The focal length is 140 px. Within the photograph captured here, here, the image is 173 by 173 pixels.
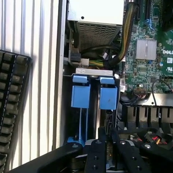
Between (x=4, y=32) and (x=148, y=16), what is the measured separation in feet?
1.040

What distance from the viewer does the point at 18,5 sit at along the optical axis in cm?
32.6

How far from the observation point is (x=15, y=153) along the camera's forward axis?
33.8 cm

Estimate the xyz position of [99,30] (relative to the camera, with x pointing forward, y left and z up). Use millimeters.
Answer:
(181, -16, 71)

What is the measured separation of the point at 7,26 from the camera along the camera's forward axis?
327 mm

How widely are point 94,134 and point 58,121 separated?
2.56 inches

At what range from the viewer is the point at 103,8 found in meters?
0.160

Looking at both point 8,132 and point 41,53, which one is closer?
point 8,132

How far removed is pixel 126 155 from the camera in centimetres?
8.6

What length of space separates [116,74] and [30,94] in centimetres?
20.1

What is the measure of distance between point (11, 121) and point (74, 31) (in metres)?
0.227

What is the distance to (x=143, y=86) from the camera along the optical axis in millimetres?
312

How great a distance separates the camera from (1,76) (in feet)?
0.964

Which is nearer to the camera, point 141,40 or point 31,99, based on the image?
point 141,40

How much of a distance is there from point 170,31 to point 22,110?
37.7 cm

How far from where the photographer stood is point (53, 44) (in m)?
0.330

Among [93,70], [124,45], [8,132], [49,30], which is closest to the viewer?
[93,70]

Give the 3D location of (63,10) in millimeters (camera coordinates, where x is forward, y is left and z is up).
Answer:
(155, 24, 81)

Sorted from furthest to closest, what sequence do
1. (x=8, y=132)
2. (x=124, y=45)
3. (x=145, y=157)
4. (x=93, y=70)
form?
(x=8, y=132) > (x=124, y=45) > (x=93, y=70) > (x=145, y=157)

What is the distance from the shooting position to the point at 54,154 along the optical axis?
0.093 m

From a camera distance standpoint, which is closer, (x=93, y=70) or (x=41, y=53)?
(x=93, y=70)

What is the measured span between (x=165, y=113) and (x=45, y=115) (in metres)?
0.251

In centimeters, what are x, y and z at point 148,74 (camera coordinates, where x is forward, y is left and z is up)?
(31.1, -13.7, 2.7)
